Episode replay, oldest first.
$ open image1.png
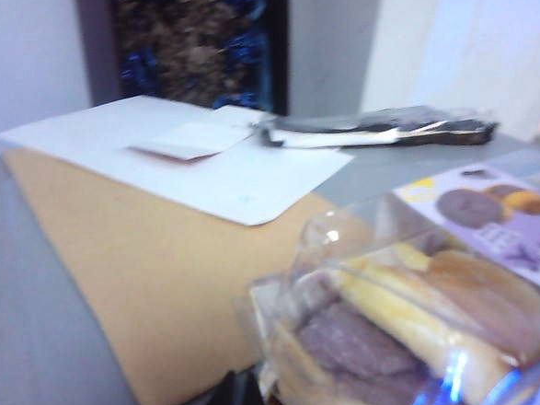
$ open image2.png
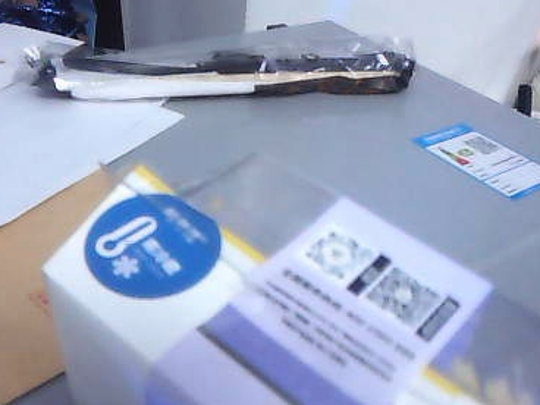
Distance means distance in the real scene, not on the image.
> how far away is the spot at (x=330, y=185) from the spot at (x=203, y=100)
3.8 inches.
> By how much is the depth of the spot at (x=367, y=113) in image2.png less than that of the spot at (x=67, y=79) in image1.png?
6.3 inches.
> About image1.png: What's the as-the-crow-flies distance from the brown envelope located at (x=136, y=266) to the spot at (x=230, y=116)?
8.3 inches.
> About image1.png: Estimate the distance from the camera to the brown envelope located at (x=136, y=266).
7.4 inches.
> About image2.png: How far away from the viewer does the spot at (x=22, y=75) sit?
13.5 inches.
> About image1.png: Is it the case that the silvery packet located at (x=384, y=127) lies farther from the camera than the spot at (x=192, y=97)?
Nope.
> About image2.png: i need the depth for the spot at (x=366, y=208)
11.5 inches.
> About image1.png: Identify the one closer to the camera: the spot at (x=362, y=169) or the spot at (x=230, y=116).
The spot at (x=362, y=169).
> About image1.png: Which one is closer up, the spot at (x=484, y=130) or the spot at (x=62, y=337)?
The spot at (x=62, y=337).
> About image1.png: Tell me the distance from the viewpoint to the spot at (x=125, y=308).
6.6 inches.
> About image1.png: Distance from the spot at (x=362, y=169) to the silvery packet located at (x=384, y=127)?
2.8 inches.
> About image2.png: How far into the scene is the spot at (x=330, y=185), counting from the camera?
11.9 inches.
